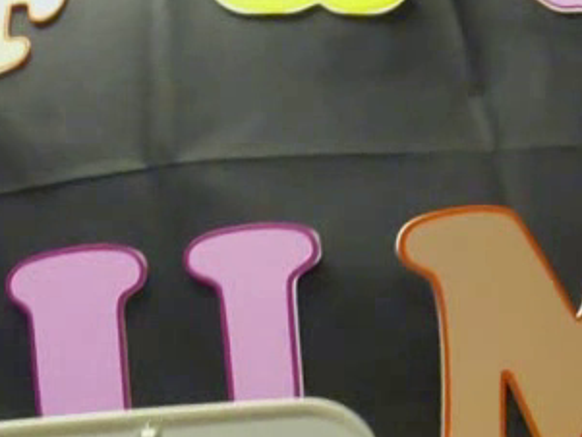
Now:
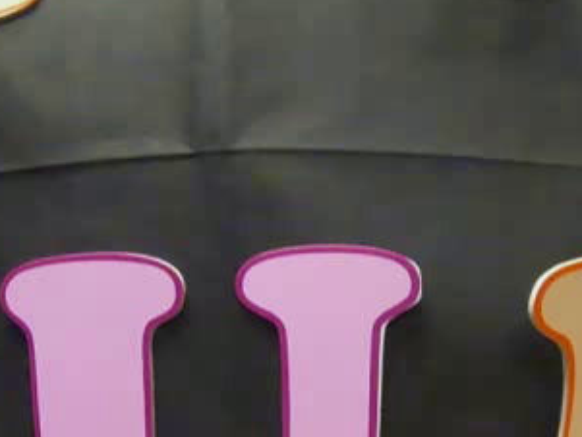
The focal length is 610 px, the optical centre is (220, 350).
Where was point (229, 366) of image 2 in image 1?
[183, 323]
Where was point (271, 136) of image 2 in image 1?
[208, 150]
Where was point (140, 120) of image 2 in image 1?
[107, 147]
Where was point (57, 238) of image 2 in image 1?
[49, 238]
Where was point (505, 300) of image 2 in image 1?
[391, 257]
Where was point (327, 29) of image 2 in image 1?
[244, 69]
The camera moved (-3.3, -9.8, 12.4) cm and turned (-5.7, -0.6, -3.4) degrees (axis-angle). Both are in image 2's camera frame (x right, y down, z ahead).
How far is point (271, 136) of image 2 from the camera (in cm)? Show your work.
Same point in image 1: (208, 150)
Lens distortion: too large to triangulate
Depth: about 42.3 cm
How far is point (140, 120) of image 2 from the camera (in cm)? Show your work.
Same point in image 1: (107, 147)
Lens distortion: too large to triangulate
Depth: about 44.1 cm
